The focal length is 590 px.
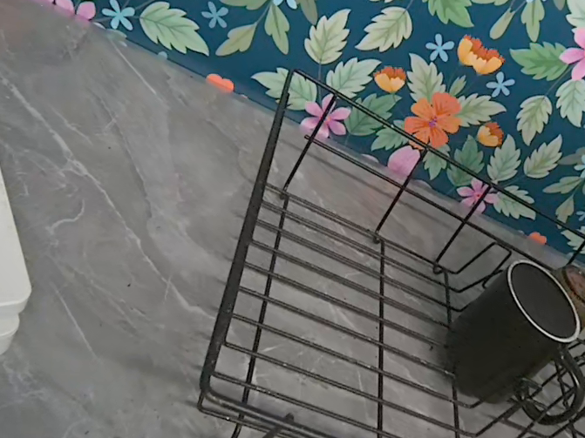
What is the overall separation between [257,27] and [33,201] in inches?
11.93

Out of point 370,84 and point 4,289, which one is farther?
point 370,84

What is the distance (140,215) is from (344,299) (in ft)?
0.636

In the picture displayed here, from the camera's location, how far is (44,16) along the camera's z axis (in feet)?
2.060

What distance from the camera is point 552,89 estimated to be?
2.268 feet

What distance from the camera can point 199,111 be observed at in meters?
0.644

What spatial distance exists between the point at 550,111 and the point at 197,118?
17.29 inches

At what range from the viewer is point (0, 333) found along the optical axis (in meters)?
0.395

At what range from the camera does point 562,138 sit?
735 mm

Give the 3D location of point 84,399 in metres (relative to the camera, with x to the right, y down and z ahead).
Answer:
(-0.124, 0.103, 0.417)

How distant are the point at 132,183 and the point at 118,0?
0.234 meters

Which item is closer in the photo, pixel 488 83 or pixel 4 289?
pixel 4 289

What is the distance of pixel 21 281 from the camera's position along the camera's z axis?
0.386 m

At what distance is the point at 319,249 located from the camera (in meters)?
0.590

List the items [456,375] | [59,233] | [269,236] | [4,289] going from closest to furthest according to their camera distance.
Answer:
1. [4,289]
2. [59,233]
3. [456,375]
4. [269,236]

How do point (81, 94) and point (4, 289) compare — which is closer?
point (4, 289)

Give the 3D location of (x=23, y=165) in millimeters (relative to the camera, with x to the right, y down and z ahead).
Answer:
(-202, -44, 508)

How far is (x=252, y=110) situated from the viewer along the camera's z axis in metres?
0.687

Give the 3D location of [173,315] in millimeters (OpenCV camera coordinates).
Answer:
(-84, 65, 479)

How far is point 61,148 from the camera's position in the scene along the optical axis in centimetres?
53.3

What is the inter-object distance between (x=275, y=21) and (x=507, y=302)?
389 mm

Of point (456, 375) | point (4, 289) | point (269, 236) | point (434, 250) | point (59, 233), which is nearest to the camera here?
point (4, 289)

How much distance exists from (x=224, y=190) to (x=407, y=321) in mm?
216
